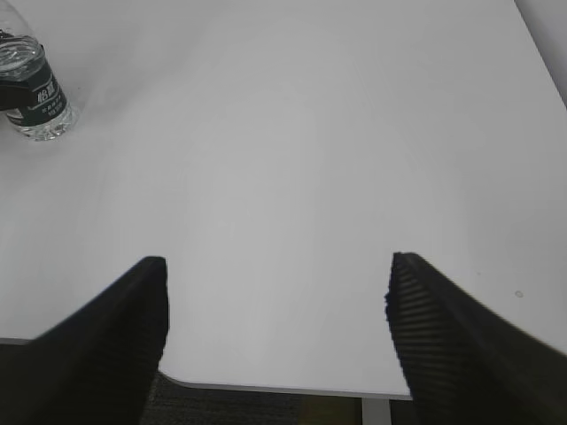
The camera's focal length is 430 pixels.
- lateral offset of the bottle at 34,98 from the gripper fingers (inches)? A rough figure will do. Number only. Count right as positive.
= -9
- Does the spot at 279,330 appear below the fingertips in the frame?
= yes
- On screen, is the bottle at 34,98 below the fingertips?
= no
